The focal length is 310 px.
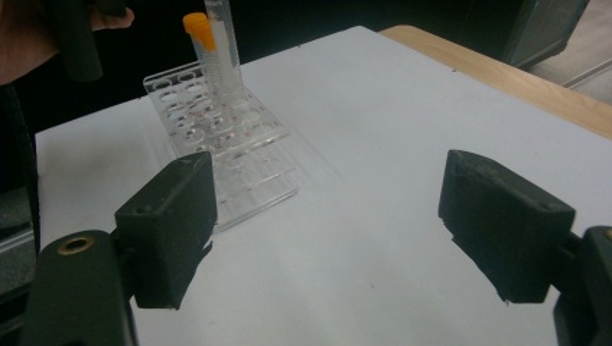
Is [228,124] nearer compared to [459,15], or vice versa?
[228,124]

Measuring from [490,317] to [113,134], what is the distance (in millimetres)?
404

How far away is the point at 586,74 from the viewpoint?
162.3cm

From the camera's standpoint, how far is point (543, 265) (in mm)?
72

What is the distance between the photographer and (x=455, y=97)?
0.373m

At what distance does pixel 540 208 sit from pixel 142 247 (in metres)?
0.087

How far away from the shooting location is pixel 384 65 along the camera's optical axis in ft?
1.428

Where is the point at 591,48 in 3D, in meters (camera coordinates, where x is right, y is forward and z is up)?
(1.654, 1.811, 0.724)

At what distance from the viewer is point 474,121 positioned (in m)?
0.338

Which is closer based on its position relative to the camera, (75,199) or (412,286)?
(412,286)

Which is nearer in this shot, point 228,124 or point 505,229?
point 505,229

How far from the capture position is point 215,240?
0.842 ft

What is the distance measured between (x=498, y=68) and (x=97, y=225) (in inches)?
20.90

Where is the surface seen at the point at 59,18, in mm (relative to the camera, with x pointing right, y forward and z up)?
(-176, 223, 111)

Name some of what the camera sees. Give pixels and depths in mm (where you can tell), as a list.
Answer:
- clear rack (238, 154)
- orange-capped tube (198, 36): 272 mm
- held tube (224, 49)

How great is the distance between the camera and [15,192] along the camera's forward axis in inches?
47.14

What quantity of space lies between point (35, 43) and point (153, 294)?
0.831ft

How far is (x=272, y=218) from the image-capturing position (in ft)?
0.879
